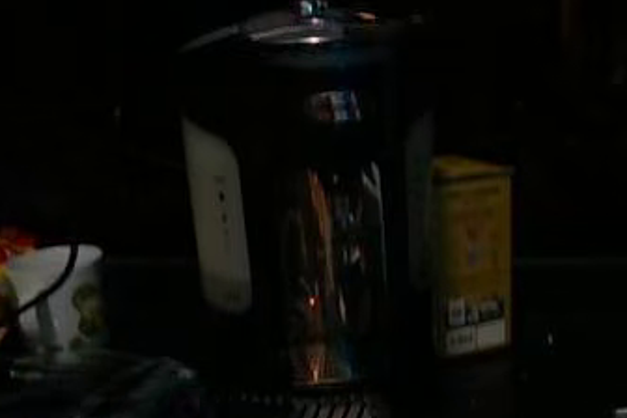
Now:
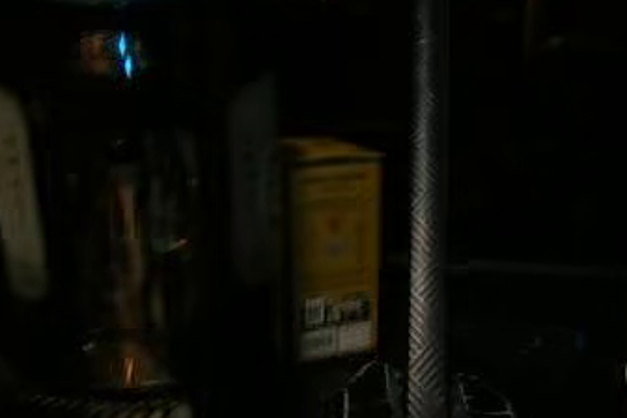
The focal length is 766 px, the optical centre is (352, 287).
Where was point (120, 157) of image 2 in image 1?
[320, 185]
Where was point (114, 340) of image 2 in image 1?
[302, 344]
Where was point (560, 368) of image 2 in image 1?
out of view
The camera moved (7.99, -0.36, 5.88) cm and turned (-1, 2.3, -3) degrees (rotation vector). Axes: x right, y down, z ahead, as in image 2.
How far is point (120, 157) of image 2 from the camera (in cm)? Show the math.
Match in image 1: (320, 185)
Lens distortion: small
Corrected for the turn = (320, 185) rotated by (1, -2.3, 3) degrees = (295, 169)
Shift in x = 295 - 120 = 175 px
Pixels from centre = 295 - 352 = -57 px
Depth = (focal length * move right - pixels from centre * move ahead) / shift = (766 * 7.99 - (-57) * 5.88) / 175 = (6120.34 - (-335.16)) / 175 = 6455.5 / 175 = 36.9 cm
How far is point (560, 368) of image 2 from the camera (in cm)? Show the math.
Match in image 1: out of view, so can't triangulate
Depth ~ 51.9 cm
